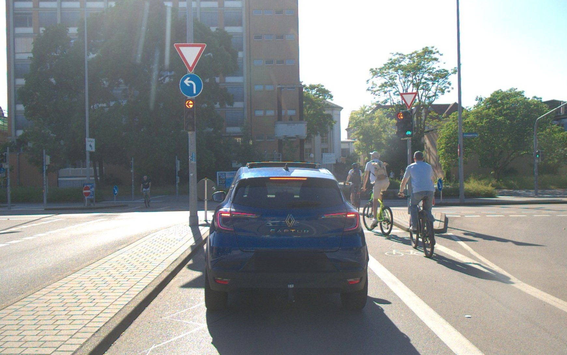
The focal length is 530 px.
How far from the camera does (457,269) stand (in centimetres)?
842

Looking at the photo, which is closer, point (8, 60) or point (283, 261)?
point (283, 261)

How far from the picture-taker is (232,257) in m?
5.30

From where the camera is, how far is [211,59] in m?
55.2

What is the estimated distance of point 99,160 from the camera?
55450mm

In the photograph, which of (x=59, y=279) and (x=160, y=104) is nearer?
(x=59, y=279)

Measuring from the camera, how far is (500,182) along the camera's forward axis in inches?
1821

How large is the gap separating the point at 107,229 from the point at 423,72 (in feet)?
203

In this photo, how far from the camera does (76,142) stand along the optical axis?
5131 cm

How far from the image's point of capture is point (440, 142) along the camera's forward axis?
4963cm

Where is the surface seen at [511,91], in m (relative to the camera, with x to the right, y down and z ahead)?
(20.40, -7.36, 46.90)

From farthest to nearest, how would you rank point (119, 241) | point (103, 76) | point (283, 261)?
point (103, 76) > point (119, 241) > point (283, 261)

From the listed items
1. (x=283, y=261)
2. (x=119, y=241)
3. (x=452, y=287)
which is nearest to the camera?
(x=283, y=261)

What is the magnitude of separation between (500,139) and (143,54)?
33383 mm

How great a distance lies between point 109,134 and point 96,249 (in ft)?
132

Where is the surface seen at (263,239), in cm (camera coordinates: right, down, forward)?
(-20, 59, 533)

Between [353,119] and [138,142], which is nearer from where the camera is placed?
[138,142]

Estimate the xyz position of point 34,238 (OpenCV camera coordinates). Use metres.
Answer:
(-6.28, 1.46, 13.33)

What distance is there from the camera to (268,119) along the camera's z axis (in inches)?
3129

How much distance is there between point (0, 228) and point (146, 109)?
119 ft

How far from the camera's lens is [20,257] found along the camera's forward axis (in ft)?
32.5

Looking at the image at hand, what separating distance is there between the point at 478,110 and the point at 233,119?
42.8m

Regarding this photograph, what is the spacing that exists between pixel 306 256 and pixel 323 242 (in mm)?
291
